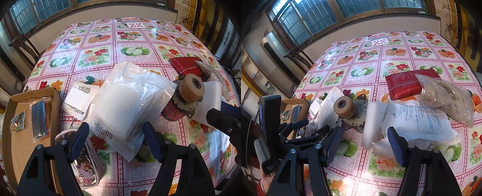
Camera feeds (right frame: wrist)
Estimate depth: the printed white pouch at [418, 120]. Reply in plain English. Seen from the camera, the printed white pouch at [418, 120] lies at a depth of 139 mm.
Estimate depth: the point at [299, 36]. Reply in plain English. Seen from the camera, the point at [299, 36] lies at a depth of 1238 mm.
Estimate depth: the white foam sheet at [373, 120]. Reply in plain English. Seen from the camera, the white foam sheet at [373, 120] lies at a depth of 120 mm.
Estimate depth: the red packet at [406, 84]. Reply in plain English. Seen from the camera, the red packet at [406, 84] lies at a depth of 207 mm.
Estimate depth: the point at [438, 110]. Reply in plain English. Seen from the camera, the point at [438, 110] lies at a depth of 149 mm.
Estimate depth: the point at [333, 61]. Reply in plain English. Seen from the camera, the point at [333, 61] lies at a depth of 452 mm.
